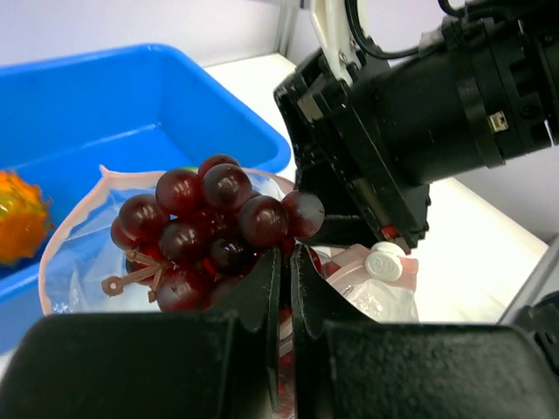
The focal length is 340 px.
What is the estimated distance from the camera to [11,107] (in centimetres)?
42.1

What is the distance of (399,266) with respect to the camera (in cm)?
14.8

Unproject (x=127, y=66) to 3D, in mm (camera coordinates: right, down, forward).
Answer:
(-227, -207, 488)

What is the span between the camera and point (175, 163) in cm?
52.5

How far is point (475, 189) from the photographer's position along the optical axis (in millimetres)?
637

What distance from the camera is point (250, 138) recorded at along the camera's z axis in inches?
17.15

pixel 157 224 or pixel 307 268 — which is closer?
pixel 307 268

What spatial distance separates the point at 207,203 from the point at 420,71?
0.103 metres

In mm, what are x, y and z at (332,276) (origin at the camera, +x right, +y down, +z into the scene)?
(21, 29, 148)

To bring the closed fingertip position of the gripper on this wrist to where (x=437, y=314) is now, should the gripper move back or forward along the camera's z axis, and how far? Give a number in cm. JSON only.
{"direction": "forward", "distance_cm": 28.5}

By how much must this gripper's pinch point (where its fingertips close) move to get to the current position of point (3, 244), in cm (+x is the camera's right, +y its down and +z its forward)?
(-26.7, 1.4, 17.0)

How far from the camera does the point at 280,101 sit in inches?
5.86

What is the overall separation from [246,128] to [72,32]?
1.203ft

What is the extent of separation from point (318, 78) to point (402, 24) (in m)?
0.610

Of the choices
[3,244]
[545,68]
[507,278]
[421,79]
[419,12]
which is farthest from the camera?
[419,12]

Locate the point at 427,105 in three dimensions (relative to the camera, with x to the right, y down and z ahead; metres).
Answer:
(0.056, -0.041, 0.131)

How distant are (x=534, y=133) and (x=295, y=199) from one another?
9.2cm

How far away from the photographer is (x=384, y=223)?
0.520 feet

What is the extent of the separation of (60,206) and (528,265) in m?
0.678

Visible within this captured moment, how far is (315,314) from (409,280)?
3.57 inches

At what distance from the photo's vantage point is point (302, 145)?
0.165 meters

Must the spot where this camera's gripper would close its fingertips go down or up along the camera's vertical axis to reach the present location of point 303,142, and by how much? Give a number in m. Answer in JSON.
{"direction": "up", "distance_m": 0.052}

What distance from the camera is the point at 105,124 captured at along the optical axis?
0.514 m

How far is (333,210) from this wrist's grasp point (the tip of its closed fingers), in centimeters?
5.2

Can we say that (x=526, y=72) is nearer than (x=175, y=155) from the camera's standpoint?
Yes

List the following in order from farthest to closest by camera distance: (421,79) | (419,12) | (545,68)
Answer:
(419,12) > (421,79) > (545,68)

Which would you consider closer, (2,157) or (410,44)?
(2,157)
